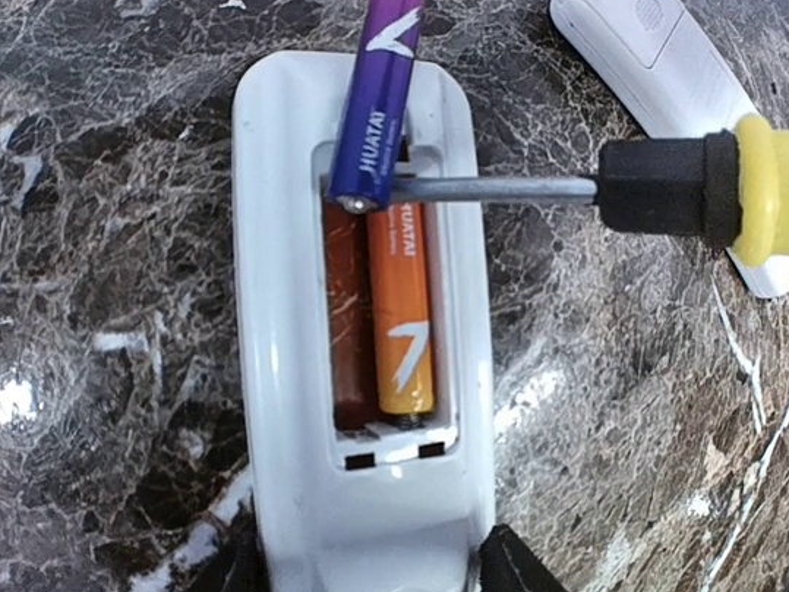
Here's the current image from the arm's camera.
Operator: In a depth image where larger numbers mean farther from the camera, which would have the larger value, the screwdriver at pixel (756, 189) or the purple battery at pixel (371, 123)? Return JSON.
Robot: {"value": "the purple battery"}
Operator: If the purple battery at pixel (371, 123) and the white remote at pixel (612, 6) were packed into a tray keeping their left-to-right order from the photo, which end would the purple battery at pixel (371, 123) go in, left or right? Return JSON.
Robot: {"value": "left"}
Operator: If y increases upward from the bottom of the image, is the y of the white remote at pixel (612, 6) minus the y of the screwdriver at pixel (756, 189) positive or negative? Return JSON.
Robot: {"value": "positive"}
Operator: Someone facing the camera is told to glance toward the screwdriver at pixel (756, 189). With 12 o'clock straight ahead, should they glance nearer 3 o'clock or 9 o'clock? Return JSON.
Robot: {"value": "9 o'clock"}
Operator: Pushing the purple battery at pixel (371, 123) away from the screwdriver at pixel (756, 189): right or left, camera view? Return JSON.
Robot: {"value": "left"}
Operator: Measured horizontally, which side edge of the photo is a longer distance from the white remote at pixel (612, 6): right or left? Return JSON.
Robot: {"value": "left"}
